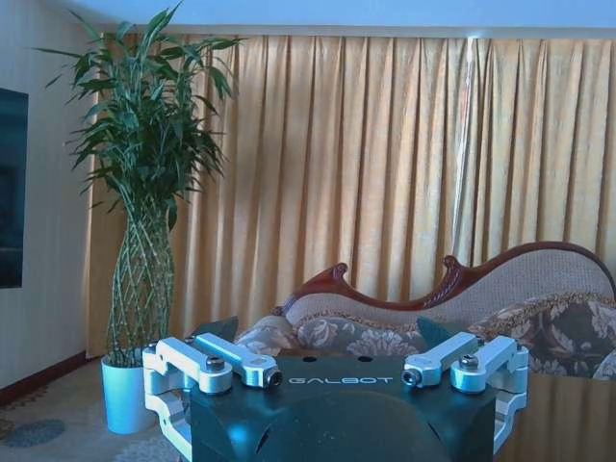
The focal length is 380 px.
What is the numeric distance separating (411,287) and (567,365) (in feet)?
3.37

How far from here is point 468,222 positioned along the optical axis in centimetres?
242.6

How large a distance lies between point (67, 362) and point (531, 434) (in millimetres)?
2839

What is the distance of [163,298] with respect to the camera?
1966 mm

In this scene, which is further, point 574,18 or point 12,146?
point 574,18

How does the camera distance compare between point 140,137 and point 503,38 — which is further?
point 503,38

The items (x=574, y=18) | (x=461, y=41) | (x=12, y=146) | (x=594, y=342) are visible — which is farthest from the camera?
(x=461, y=41)

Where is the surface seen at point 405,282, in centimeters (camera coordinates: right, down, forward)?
(63.2, 30.5, 249.4)

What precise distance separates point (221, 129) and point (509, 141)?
6.225 feet

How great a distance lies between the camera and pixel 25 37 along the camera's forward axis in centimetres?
206.6

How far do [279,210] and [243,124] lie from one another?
63.1 cm

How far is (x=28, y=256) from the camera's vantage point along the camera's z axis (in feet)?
7.16

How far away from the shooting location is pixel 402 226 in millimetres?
2472

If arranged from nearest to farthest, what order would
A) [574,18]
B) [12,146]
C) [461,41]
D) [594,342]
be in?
[594,342], [12,146], [574,18], [461,41]

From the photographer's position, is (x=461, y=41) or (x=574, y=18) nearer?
(x=574, y=18)

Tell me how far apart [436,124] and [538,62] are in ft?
2.51

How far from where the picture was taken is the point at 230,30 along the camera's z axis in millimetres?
2473

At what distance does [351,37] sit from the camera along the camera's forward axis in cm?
249.5

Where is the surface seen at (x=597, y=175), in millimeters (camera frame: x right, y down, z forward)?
(1807, -381, 2362)

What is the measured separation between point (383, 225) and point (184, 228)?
4.463 feet

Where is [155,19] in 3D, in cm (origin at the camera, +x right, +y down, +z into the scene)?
(-71.0, -99.8, 173.2)

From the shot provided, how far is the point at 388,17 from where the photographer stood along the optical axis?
2.17 metres

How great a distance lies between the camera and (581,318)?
5.247 feet
